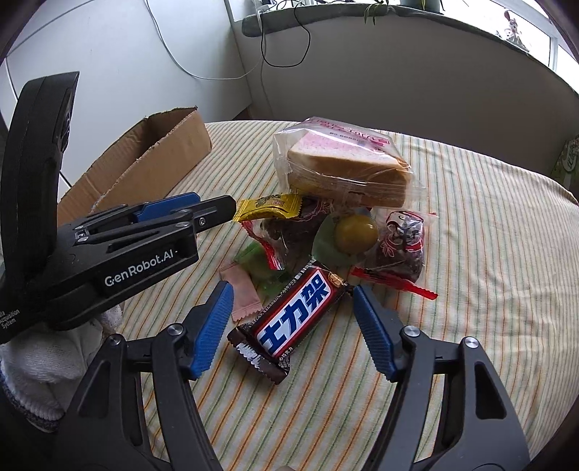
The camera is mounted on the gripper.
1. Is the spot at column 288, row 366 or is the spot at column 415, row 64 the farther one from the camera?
spot at column 415, row 64
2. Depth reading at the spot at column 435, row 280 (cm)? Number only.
13.0
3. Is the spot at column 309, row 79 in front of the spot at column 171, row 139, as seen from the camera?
No.
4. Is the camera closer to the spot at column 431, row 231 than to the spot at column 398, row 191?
No.
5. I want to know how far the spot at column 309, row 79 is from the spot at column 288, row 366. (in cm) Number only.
67.9
